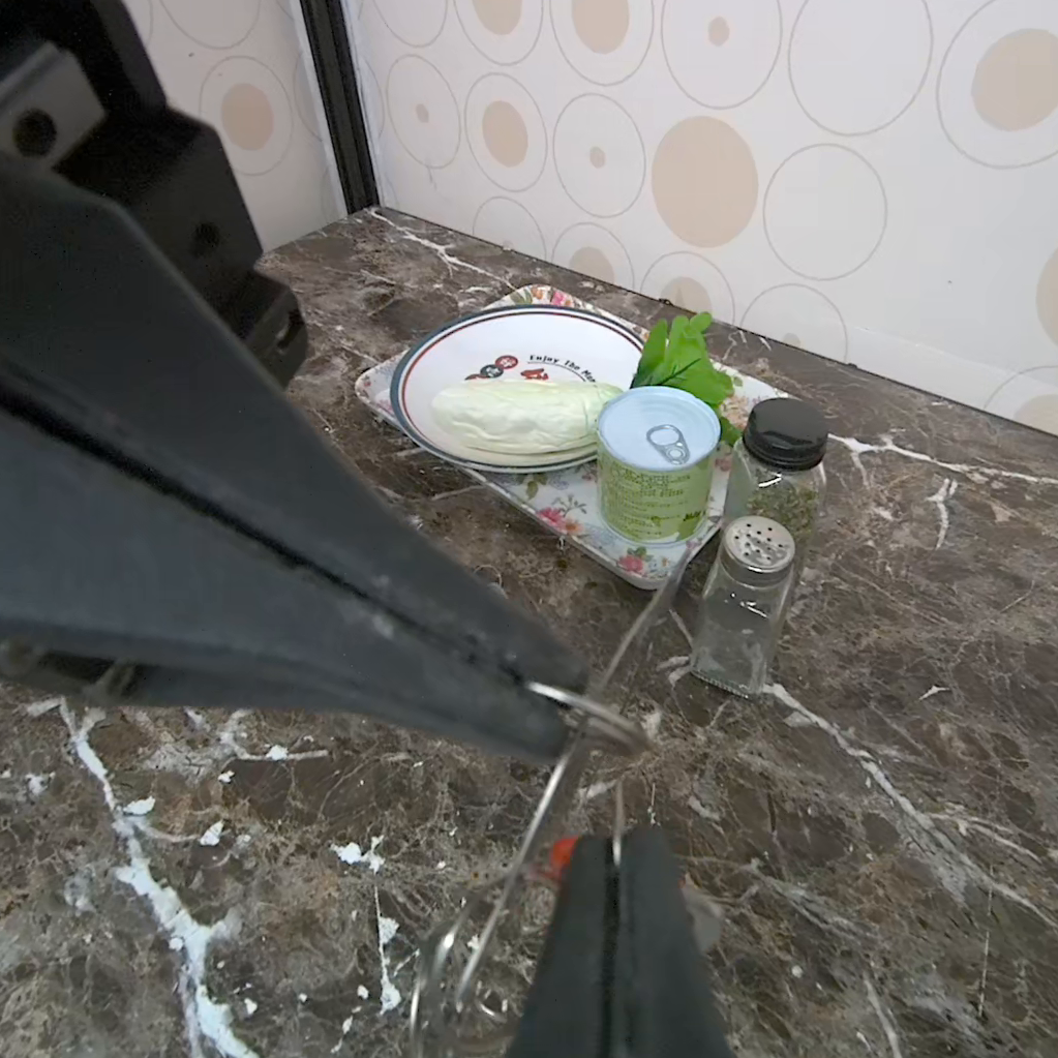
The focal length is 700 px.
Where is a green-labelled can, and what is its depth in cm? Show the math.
Position in the image: (657, 424)
Edge pixels: (658, 387), (658, 542)
Span in the image = 542 - 387 = 155 px
Actual span ≈ 9.2 cm
Depth = focal length · actual span / span in the image = 700 · 9.2 / 155 = 41.5 cm
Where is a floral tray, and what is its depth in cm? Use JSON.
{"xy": [561, 497], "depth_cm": 46.1}
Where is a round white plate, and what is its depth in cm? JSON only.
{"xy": [512, 342], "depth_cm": 57.8}
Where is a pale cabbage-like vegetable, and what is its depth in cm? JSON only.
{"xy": [506, 416], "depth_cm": 45.7}
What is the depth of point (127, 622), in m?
0.07
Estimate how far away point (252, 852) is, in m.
0.30
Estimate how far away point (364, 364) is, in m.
0.58
